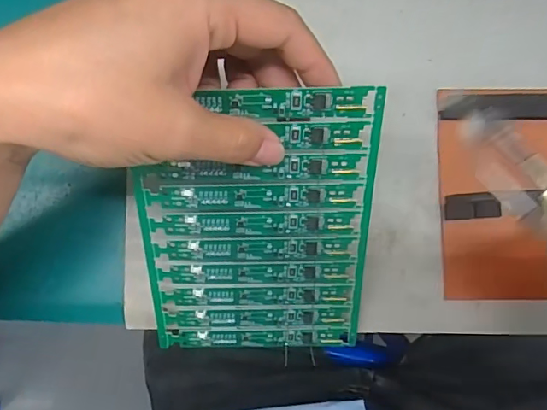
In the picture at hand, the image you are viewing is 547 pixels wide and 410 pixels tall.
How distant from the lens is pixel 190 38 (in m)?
0.179

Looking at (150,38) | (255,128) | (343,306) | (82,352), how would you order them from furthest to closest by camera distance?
(82,352)
(343,306)
(255,128)
(150,38)

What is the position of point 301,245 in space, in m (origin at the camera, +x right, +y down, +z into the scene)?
(0.015, 0.022, 0.270)

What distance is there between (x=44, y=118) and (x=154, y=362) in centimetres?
41.0

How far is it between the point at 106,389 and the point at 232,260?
0.968 m

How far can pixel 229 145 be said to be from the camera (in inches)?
8.11

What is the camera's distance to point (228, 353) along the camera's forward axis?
49.1 cm

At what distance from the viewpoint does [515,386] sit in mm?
478

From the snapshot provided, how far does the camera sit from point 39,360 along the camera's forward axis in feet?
3.501

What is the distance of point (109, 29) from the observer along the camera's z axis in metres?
0.170

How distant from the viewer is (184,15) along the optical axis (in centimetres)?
17.6

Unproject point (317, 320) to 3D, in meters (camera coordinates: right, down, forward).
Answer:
(0.026, 0.070, 0.298)

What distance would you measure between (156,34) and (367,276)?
0.670 feet

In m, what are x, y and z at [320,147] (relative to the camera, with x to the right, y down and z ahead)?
(0.022, -0.028, 0.239)

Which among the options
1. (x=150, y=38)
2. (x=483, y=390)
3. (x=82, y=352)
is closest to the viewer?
(x=150, y=38)

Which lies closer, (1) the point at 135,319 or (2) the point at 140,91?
(2) the point at 140,91

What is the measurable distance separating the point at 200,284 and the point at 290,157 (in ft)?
0.310

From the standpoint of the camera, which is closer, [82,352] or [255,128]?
[255,128]

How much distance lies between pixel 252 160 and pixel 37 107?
95 mm

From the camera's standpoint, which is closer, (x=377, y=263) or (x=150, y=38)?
(x=150, y=38)

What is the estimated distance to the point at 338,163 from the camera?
0.802 ft

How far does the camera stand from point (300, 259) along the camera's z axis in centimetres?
27.5

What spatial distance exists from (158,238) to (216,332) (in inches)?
2.99
